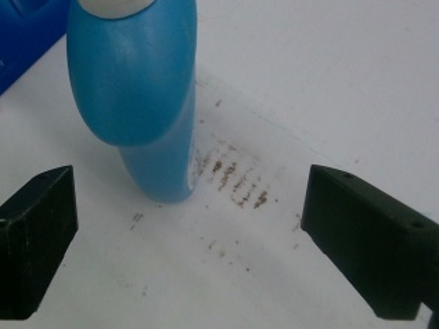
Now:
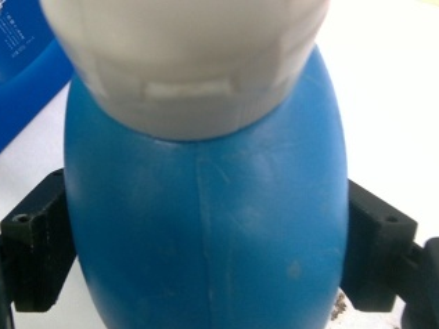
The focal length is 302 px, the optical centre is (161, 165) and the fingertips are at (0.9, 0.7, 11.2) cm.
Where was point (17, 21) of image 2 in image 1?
out of view
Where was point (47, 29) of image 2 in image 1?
out of view
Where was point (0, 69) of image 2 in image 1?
[24, 4]
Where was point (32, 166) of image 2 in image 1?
[46, 87]
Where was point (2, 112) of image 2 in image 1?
[24, 40]
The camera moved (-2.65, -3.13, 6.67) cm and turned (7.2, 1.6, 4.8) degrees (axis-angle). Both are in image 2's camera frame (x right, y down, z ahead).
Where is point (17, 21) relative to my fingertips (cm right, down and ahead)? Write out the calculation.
Match in image 1: out of view, so can't triangulate
Depth ≈ 20.4 cm
Right of the camera ≈ -9.8 cm
Down from the camera ≈ -9.9 cm
Offset = (right, down, depth) - fingertips = (-9.8, -9.9, 20.4) - (0.9, 0.7, 11.2) = (-10.7, -10.6, 9.2) cm
Would the fingertips close on that exact spot? no
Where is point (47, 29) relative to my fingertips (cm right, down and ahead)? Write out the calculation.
Match in image 1: out of view, so can't triangulate
Depth ≈ 22.6 cm
Right of the camera = (x - centre x) × depth / focal length = (47 - 161) × 22.6 / 302 = -8.5 cm
Down from the camera = (y - centre y) × depth / focal length = (29 - 165) × 22.6 / 302 = -10.2 cm
Offset = (right, down, depth) - fingertips = (-8.5, -10.2, 22.6) - (0.9, 0.7, 11.2) = (-9.4, -10.9, 11.4) cm
Would the fingertips close on that exact spot? no
